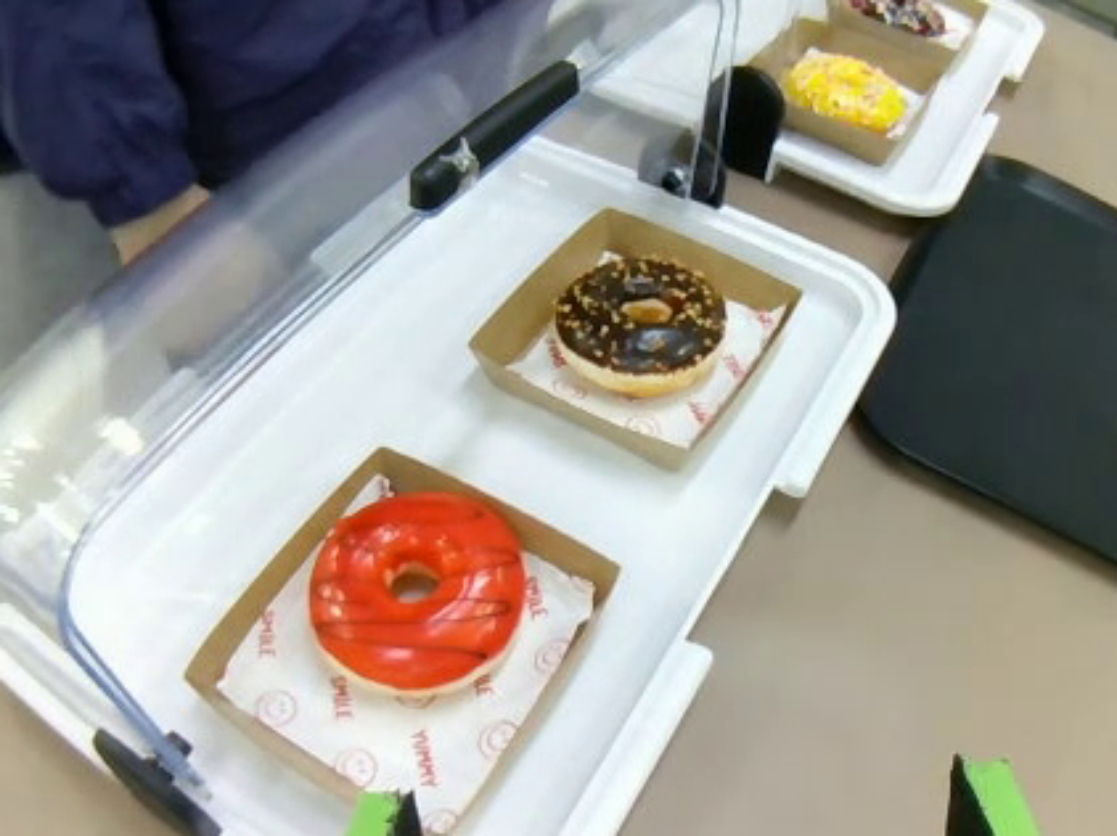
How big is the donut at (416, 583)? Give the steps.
Physical span ~ 8.9 cm
Edges: (311, 592), (522, 592)
Span in the image = 522 - 311 = 211 px
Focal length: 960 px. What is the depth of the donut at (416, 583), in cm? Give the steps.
Distance from the camera = focal length * physical span / span in the image = 960 * 8.9 / 211 = 40.5 cm
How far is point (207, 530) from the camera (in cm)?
43.1
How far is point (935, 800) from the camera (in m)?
0.40
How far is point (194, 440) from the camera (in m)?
0.46
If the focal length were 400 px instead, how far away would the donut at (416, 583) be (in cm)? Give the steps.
Distance from the camera = focal length * physical span / span in the image = 400 * 8.9 / 211 = 16.9 cm
